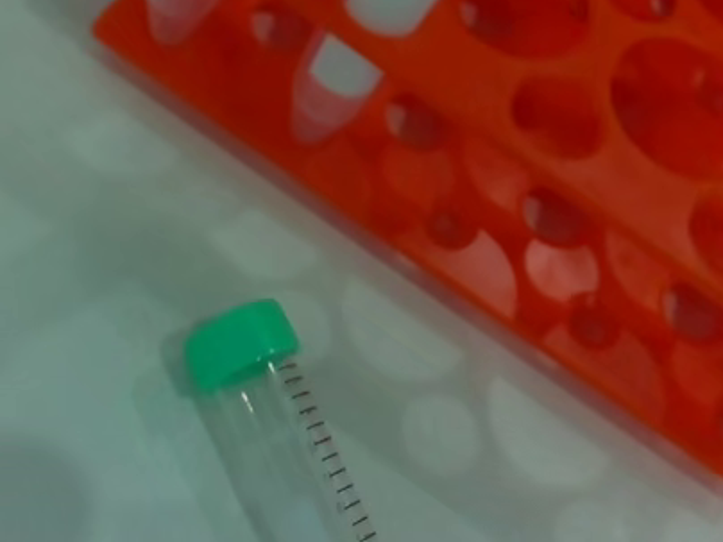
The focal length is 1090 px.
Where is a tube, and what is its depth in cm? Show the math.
Position in the image: (321, 525)
Opposite edges: (261, 541), (361, 497)
Size in pixels = √((361 - 261)² + (541 - 497)²) = 109 px
Physical size ≈ 2.2 cm
Distance = focal length · physical size / size in pixels = 1090 · 2.2 / 109 = 22.0 cm
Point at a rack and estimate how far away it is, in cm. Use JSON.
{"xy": [371, 194], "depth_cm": 22.7}
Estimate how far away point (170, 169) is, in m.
0.228
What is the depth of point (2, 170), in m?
0.218
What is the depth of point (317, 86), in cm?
20.6
